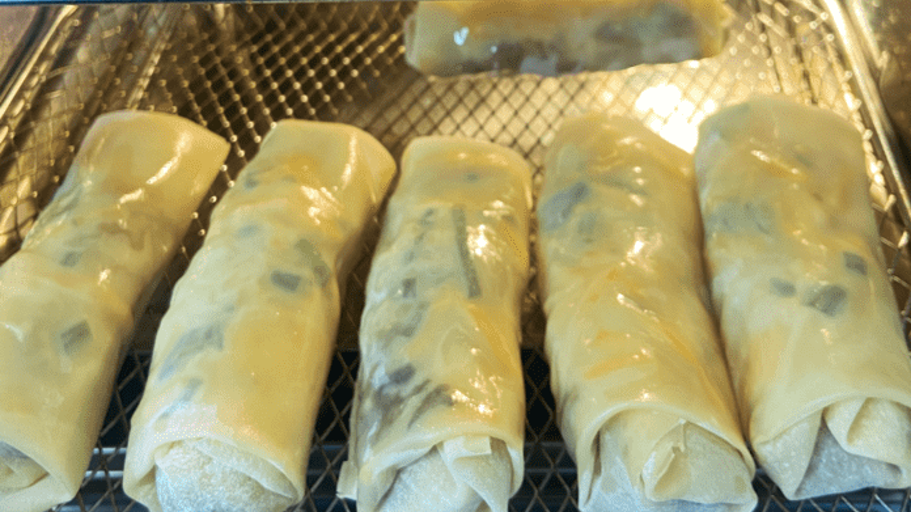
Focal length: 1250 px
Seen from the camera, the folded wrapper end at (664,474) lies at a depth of 262 millimetres.
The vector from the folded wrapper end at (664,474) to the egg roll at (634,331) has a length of 31 millimetres.
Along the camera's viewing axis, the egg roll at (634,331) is 276 millimetres out.
